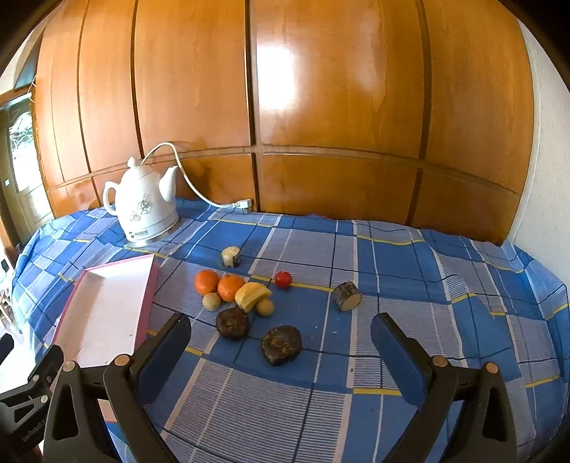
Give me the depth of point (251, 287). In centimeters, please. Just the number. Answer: 28.4
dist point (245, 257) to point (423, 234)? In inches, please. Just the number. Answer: 16.0
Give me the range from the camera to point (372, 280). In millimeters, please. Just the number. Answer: 333
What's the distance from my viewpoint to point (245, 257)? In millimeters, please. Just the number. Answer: 393
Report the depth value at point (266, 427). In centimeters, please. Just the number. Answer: 16.5
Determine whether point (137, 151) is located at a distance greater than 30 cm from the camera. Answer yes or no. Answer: yes
